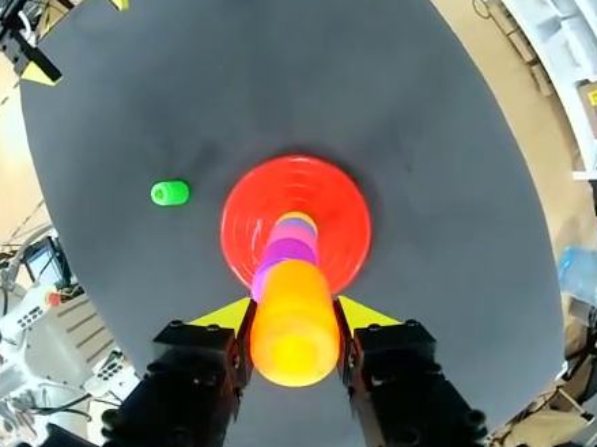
Operator: Give me the direct distance from the orange cylinder at (293, 324) to the point at (366, 281). Measure in cm. Leave out the unit.
Robot: 26.9
Operator: How far from the camera would you say the orange cylinder at (293, 324) is in cm? Leave out the unit.
Robot: 9.1
Operator: How much distance separates the camera from the point at (420, 135) in cm? Leave out the unit.
Robot: 32.2
Operator: From the camera, how far is the point at (378, 181) in cm? Leave out the unit.
Robot: 32.9
Operator: Tell me the distance between the camera and the point at (366, 281). Measure in cm. Leave out the unit.
Robot: 34.3
Operator: Along the viewing direction, how far away is the point at (211, 44) in cm? Leave out the unit.
Robot: 30.8
